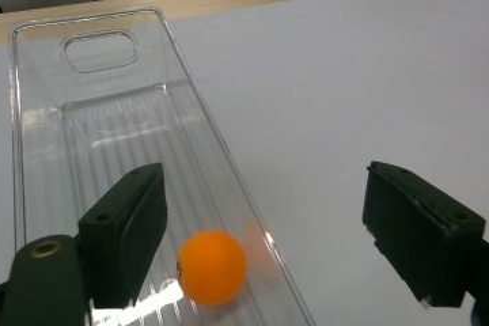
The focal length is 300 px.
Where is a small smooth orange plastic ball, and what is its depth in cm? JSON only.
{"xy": [211, 260], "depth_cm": 15.7}
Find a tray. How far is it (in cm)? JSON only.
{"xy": [110, 116], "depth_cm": 25.1}
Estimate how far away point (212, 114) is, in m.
0.26
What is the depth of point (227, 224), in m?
0.21
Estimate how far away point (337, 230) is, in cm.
21.3
